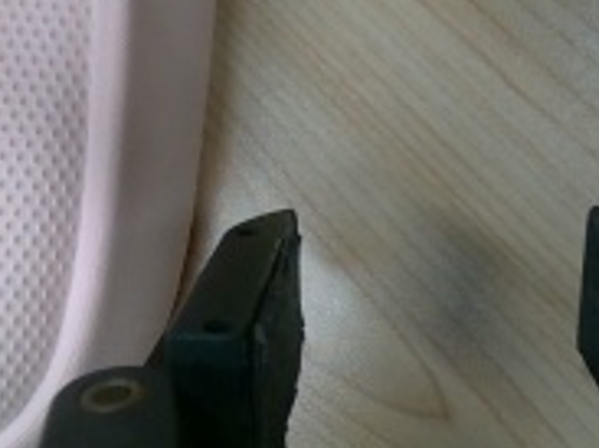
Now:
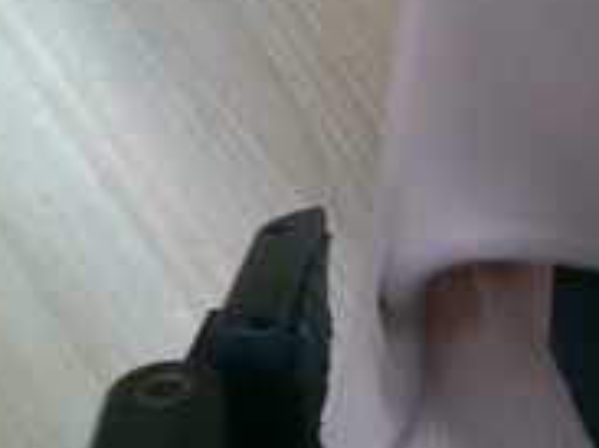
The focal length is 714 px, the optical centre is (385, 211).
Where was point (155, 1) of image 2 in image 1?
out of view
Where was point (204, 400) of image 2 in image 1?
on the gripper
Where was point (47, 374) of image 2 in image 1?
out of view
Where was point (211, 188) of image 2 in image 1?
out of view
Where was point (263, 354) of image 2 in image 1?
on the gripper
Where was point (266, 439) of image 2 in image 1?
on the gripper
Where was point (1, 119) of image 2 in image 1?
out of view
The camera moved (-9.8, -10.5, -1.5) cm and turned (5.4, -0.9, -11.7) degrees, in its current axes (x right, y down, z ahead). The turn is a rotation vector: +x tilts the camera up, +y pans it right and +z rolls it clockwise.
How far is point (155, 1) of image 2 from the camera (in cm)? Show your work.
Same point in image 1: out of view, so can't triangulate
Depth ≈ 15.8 cm
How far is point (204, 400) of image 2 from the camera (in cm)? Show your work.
Same point in image 1: it moves with the camera, so can't triangulate
Depth ≈ 6.8 cm
